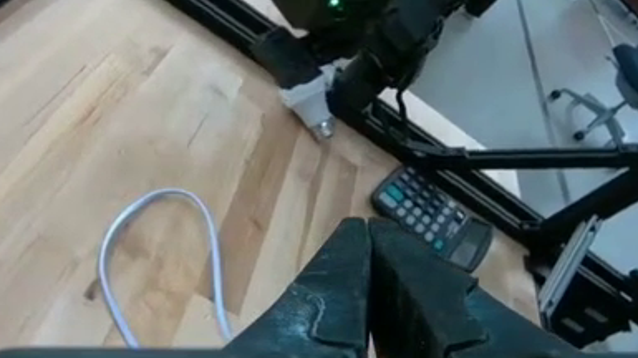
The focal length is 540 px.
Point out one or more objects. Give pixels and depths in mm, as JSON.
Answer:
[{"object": "calculator", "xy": [430, 219], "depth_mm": 670}]

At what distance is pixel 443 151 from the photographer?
745 millimetres

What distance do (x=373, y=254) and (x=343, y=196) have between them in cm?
54.8

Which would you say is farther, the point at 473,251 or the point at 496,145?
the point at 496,145

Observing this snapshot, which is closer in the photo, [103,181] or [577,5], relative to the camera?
[103,181]

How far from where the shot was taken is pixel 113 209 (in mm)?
449

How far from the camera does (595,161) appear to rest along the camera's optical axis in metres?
0.698

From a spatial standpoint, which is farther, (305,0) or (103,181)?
(103,181)

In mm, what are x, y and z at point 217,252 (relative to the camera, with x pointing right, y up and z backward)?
(-90, -66, -486)

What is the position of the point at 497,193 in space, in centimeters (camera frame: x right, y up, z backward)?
(27.4, -2.1, -81.9)

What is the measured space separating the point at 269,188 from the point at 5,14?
301mm

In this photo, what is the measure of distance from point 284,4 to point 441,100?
277.6cm

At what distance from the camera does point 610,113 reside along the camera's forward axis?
414.7cm

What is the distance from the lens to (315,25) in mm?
433

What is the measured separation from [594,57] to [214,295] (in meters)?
5.572

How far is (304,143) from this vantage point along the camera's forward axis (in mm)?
645

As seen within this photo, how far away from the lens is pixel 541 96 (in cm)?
405.4

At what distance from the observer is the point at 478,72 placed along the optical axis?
3.631 m
